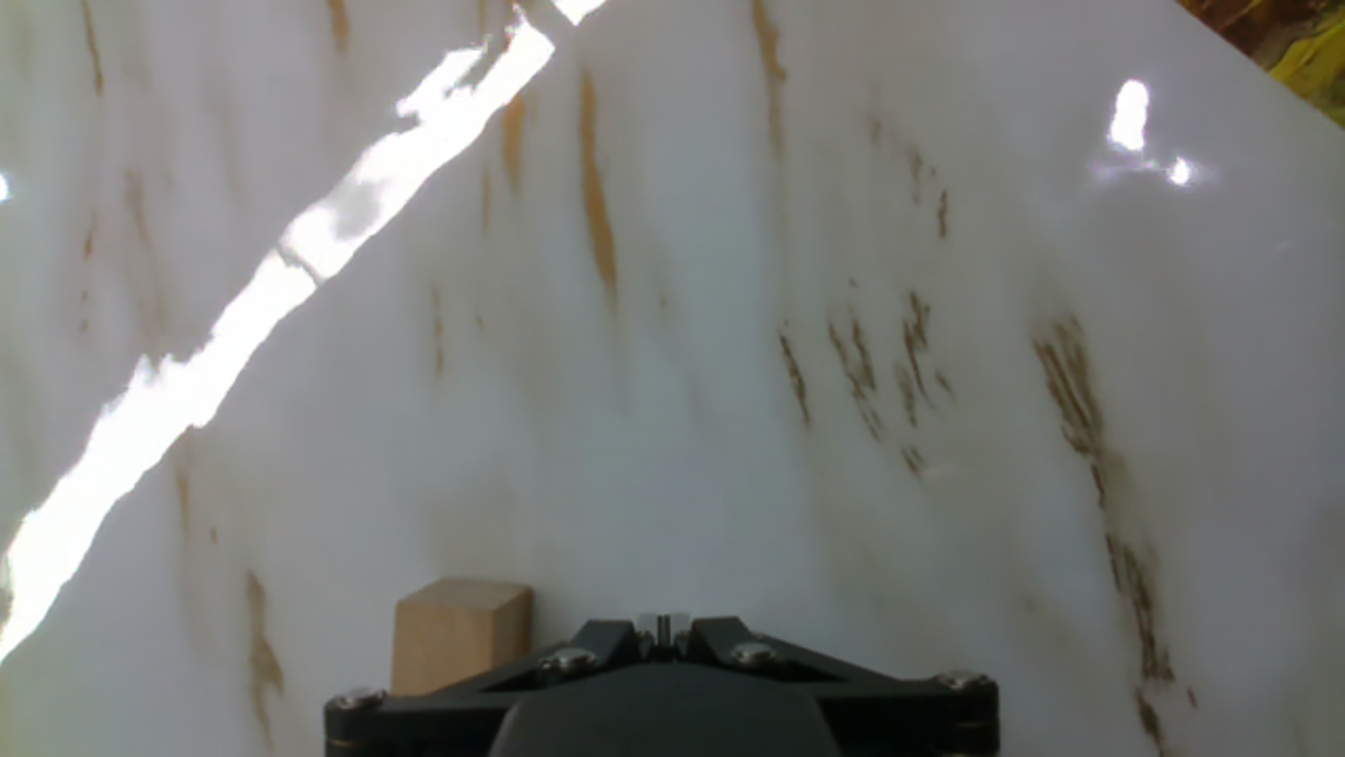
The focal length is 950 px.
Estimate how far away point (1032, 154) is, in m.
0.273
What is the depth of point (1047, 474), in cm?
26.9
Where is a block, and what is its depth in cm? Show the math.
Position in the image: (465, 619)
Opposite edges: (396, 637), (528, 637)
Span in pixels = 528 - 396 = 132 px
Real span ~ 3.9 cm
Distance from the camera = focal length * real span / span in pixels = 950 * 3.9 / 132 = 28.1 cm
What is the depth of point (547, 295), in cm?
29.9
